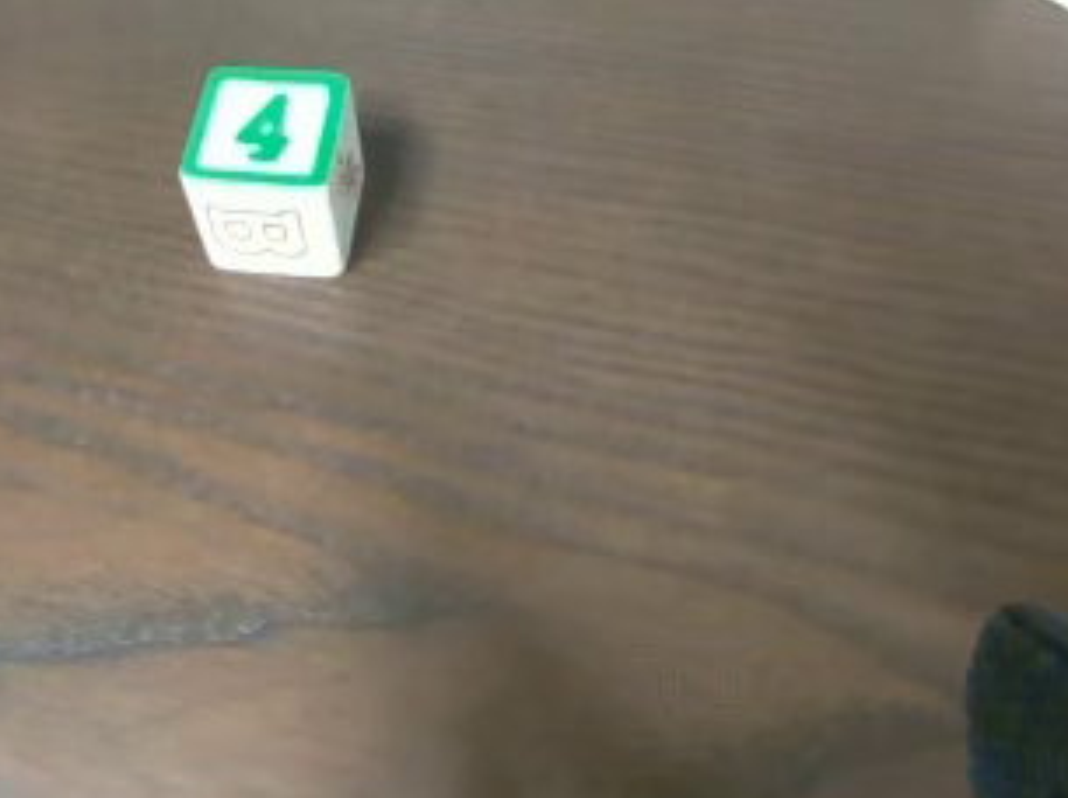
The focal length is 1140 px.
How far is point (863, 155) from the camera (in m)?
0.247
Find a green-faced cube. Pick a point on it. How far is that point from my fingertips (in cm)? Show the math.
Where the fingertips would meet: at (393, 702), depth ≈ 9.5 cm
Green-faced cube: at (271, 162), depth ≈ 21.8 cm
Ahead = object depth - fingertip depth = 21.8 - 9.5 = 12.3 cm
Right of the fingertips ≈ -2.4 cm
Down from the fingertips ≈ -5.8 cm
Distance = √(ahead² + right² + down²) = √(12.3² + (-2.4)² + (-5.8)²) = 13.8 cm
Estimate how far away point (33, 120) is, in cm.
26.9
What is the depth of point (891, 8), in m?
0.270
